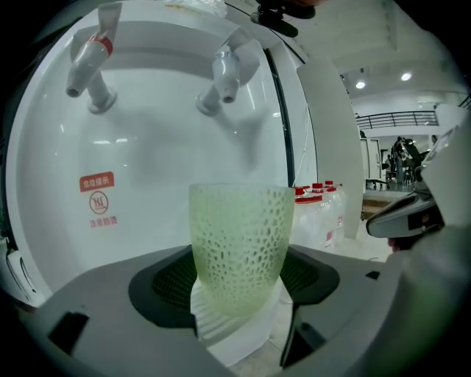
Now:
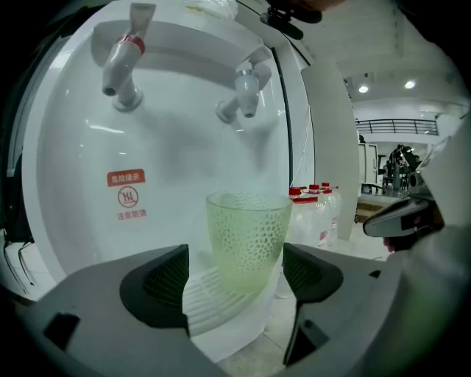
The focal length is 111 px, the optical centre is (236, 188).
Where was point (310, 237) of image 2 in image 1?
[316, 238]
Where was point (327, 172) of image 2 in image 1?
[330, 171]
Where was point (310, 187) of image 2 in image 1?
[314, 186]
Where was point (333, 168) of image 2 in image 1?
[336, 165]
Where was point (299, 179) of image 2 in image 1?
[302, 178]
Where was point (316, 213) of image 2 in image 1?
[321, 212]
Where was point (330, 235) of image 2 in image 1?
[336, 235]
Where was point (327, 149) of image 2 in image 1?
[328, 147]
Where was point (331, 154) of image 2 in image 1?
[333, 152]
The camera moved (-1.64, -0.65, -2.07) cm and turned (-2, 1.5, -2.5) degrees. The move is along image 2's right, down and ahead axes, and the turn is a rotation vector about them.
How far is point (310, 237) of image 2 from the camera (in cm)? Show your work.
Match in image 1: (316, 238)
Lens distortion: too large to triangulate
Estimated depth ≈ 43.1 cm
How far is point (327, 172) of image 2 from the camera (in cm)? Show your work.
Match in image 1: (330, 171)
Lens distortion: too large to triangulate
Estimated depth ≈ 86.2 cm
